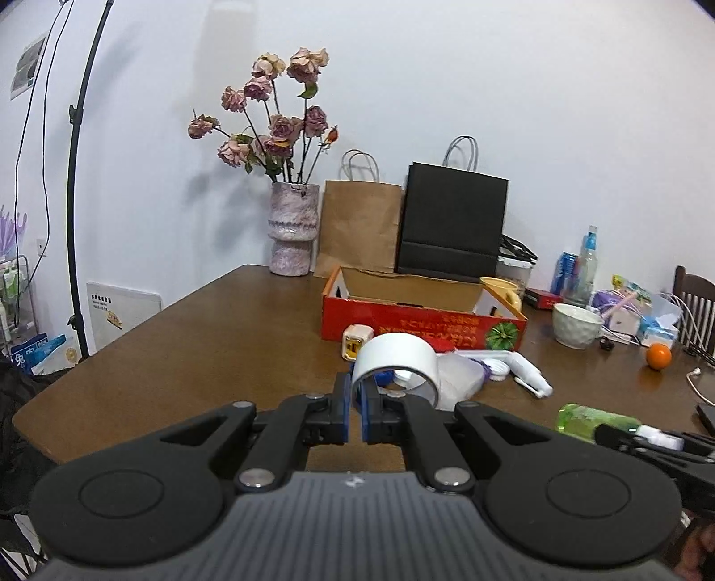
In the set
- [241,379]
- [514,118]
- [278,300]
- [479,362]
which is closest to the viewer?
[241,379]

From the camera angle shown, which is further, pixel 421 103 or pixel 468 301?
pixel 421 103

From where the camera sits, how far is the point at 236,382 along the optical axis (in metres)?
0.378

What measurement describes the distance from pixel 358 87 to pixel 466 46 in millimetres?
360

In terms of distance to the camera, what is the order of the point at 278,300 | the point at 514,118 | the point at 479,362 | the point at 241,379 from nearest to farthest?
1. the point at 241,379
2. the point at 479,362
3. the point at 278,300
4. the point at 514,118

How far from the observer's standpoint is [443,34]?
0.731 meters

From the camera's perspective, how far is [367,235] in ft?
2.818

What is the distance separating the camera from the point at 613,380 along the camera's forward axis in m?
0.453

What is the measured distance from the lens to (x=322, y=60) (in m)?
0.547

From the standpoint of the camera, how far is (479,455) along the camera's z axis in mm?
73

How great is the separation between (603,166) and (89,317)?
6.718ft

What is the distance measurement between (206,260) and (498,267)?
34.53 inches

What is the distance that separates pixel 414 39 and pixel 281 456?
1058mm

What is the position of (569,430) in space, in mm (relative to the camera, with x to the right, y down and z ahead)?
(195, 120, 240)

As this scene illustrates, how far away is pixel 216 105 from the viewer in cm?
84.8

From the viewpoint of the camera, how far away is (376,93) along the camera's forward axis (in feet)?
2.662

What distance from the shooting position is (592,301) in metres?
0.736

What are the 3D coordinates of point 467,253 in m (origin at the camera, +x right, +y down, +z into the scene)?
(0.282, -0.113, 0.807)

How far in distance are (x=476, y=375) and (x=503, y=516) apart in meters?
0.366

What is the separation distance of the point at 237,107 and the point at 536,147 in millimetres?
834

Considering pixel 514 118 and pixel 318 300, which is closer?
pixel 318 300

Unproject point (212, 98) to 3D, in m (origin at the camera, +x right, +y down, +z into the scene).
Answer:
(-0.449, -0.629, 0.842)

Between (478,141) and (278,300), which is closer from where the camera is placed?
(278,300)
